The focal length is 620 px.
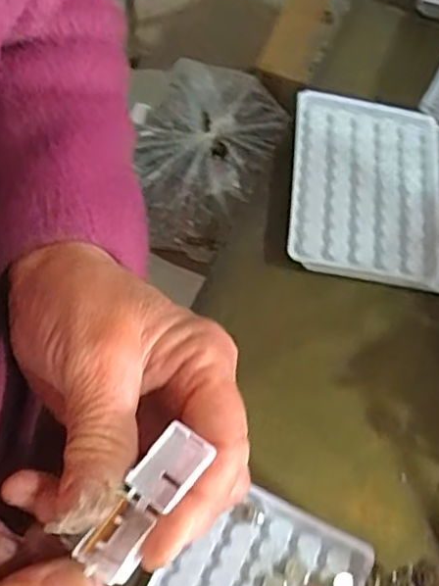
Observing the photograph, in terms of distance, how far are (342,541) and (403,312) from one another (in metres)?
0.147

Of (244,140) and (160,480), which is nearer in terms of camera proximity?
(160,480)

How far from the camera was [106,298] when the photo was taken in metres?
0.231

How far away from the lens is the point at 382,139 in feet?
1.481

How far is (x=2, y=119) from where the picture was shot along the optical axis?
0.936 ft

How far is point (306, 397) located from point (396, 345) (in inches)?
2.58

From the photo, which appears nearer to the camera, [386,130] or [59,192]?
[59,192]

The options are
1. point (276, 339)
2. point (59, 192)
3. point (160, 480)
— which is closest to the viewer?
point (160, 480)

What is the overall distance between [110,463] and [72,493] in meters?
0.017

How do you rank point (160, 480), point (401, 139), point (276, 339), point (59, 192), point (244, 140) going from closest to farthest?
point (160, 480) → point (59, 192) → point (276, 339) → point (401, 139) → point (244, 140)

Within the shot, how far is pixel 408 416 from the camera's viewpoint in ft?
1.141

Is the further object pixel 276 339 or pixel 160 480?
pixel 276 339

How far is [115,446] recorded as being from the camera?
0.675 feet

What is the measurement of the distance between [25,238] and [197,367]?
91 mm

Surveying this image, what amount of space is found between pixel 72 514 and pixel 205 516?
4.4 cm

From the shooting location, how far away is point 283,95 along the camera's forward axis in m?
1.338

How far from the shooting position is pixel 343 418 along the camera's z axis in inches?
13.58

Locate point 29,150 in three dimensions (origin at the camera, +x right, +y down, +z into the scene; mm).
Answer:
(-84, -60, 279)

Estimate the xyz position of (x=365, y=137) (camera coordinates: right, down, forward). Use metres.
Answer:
(0.098, -0.102, 0.450)

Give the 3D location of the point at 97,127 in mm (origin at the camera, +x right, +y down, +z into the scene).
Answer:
(-59, -76, 308)

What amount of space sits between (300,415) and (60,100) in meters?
0.202

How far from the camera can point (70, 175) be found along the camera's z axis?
0.275 meters

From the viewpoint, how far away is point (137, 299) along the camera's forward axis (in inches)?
9.29
